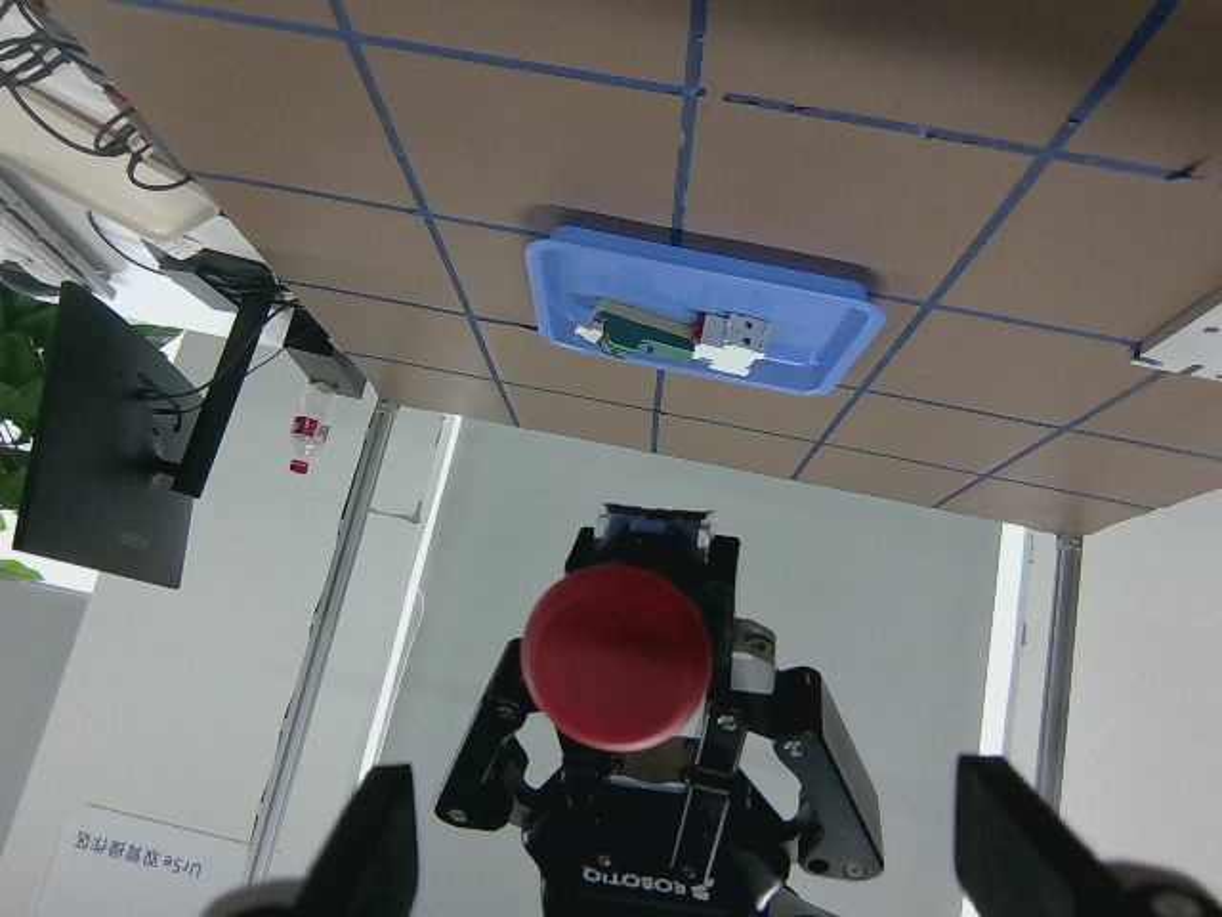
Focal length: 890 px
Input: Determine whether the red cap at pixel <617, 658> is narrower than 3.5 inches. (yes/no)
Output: yes
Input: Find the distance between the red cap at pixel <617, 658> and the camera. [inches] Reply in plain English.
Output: The red cap at pixel <617, 658> sits 7.4 inches from the camera.
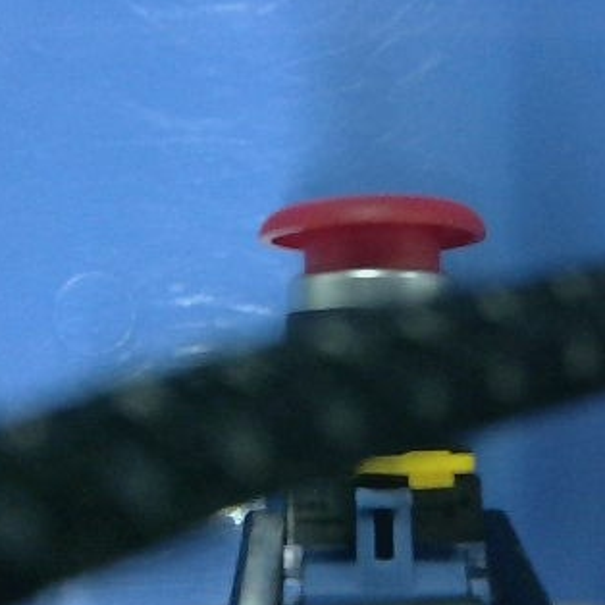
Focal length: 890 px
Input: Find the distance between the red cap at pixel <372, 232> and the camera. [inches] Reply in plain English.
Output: The red cap at pixel <372, 232> sits 5.3 inches from the camera.
